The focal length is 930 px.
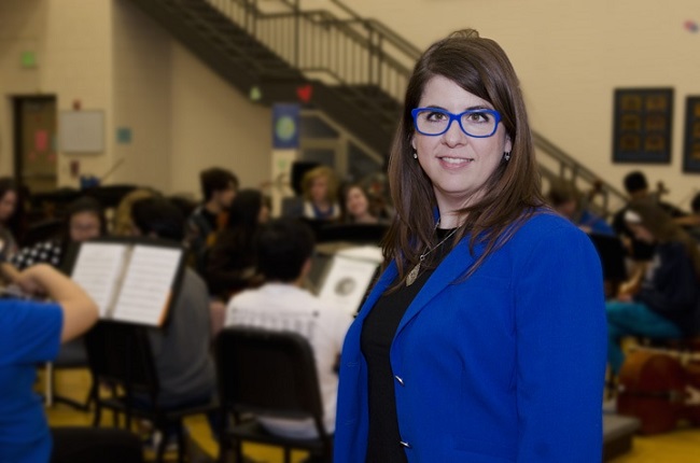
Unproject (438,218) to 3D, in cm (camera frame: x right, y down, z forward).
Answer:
(18, -3, 187)

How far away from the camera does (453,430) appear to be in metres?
1.54

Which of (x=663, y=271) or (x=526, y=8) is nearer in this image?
(x=663, y=271)

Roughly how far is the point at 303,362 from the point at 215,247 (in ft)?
8.85

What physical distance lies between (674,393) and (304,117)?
9006 millimetres

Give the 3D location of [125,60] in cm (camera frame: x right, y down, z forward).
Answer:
(-338, -257, 1396)

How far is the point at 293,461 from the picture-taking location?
16.9ft

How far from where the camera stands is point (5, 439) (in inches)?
101

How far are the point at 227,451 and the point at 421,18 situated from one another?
31.8ft

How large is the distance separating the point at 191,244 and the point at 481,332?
215 inches

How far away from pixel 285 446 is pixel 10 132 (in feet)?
39.6

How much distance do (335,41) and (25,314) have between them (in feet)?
37.8

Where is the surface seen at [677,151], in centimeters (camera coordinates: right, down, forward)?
(400, -98, 1130)

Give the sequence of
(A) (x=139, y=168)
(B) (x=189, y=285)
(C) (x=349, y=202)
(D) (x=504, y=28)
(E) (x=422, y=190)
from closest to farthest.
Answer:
(E) (x=422, y=190) < (B) (x=189, y=285) < (C) (x=349, y=202) < (D) (x=504, y=28) < (A) (x=139, y=168)

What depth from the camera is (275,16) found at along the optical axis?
45.6ft

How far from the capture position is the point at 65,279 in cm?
271

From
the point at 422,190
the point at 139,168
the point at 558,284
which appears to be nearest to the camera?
the point at 558,284

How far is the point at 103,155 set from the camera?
1382cm

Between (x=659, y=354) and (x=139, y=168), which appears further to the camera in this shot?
(x=139, y=168)

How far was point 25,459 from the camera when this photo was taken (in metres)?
2.61

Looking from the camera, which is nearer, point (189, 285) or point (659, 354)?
point (189, 285)

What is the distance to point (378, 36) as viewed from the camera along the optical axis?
513 inches

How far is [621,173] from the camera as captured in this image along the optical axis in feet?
38.4
